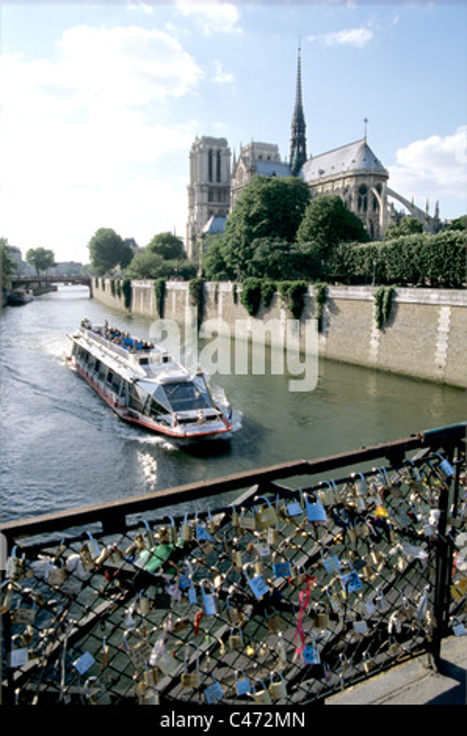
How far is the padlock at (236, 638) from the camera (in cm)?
261.2
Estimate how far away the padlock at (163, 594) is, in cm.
251.0
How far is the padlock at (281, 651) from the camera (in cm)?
271.2
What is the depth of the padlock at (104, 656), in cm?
250.8
